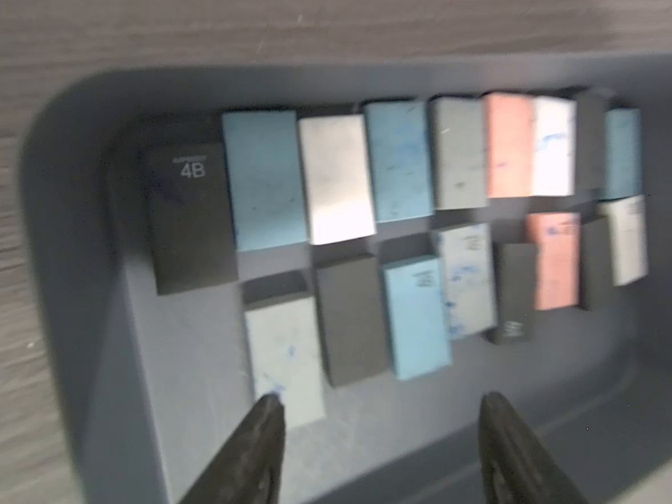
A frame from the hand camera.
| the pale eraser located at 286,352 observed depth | 14.4 centimeters |
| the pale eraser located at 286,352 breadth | 2.6 centimeters |
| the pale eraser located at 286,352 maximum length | 4.5 centimeters |
